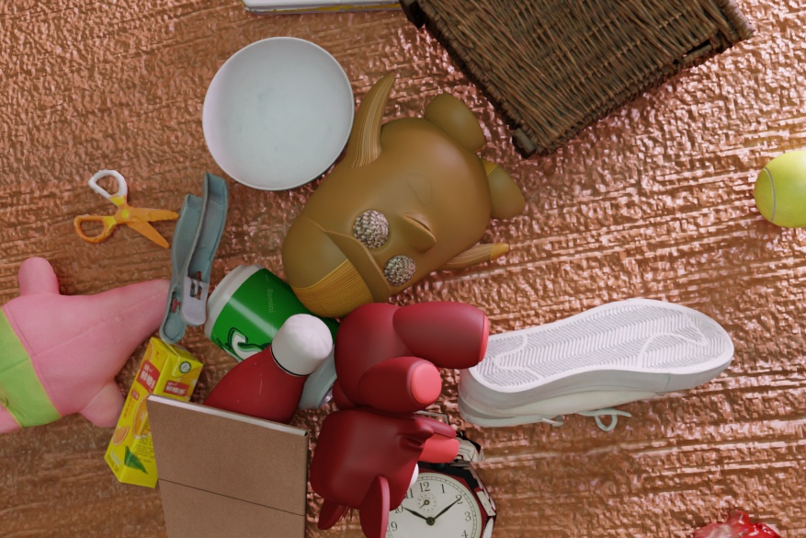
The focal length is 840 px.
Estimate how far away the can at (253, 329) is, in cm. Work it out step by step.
Opposite edges: (214, 289), (335, 381)
Physical span across the view ~ 14.3 cm
Span in the image = sqrt((335 - 214)**2 + (381 - 289)**2) = 152 px
Depth = focal length * physical span / span in the image = 840 * 14.3 / 152 = 79.0 cm
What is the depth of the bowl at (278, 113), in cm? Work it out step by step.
Opposite edges: (278, 36), (278, 191)
Physical span across the view ~ 14.9 cm
Span in the image = 191 - 36 = 155 px
Depth = focal length * physical span / span in the image = 840 * 14.9 / 155 = 80.7 cm
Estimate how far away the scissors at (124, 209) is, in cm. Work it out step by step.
Opposite edges: (74, 218), (178, 217)
Physical span across the view ~ 10.7 cm
Span in the image = sqrt((178 - 74)**2 + (218 - 217)**2) = 104 px
Depth = focal length * physical span / span in the image = 840 * 10.7 / 104 = 86.4 cm
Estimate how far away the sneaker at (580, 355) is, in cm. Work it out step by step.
Opposite edges: (459, 412), (731, 338)
Physical span across the view ~ 25.0 cm
Span in the image = sqrt((731 - 459)**2 + (412 - 338)**2) = 282 px
Depth = focal length * physical span / span in the image = 840 * 25.0 / 282 = 74.5 cm
